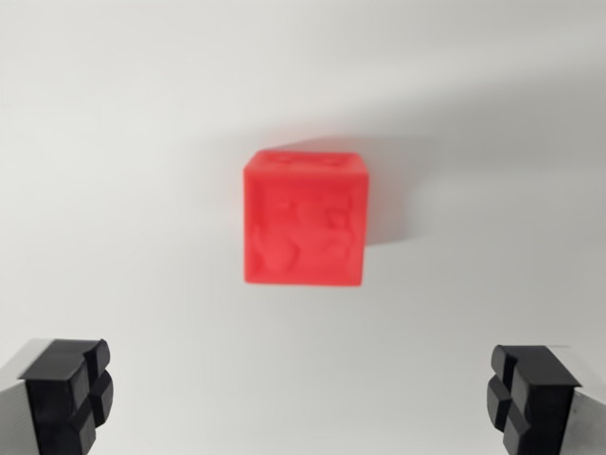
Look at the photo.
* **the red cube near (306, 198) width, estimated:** 2.0 in
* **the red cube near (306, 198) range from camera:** 8.1 in
